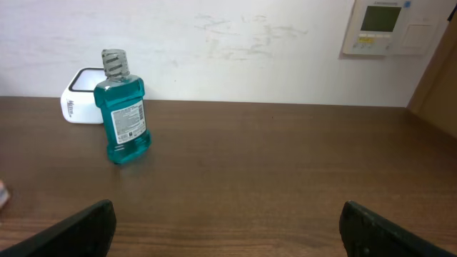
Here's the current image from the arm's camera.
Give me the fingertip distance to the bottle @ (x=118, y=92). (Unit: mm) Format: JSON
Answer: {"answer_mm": 297}
